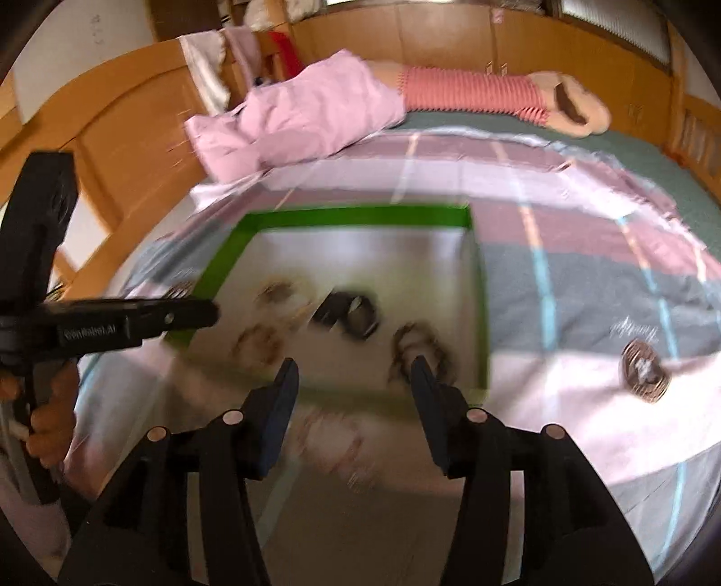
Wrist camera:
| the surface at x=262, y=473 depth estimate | 6 centimetres |
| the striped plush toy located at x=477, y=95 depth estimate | 70 centimetres |
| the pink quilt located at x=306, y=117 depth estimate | 55 centimetres |
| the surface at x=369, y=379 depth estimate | 24 centimetres |
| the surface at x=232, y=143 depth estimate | 53 centimetres |
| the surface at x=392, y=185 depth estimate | 46 centimetres |
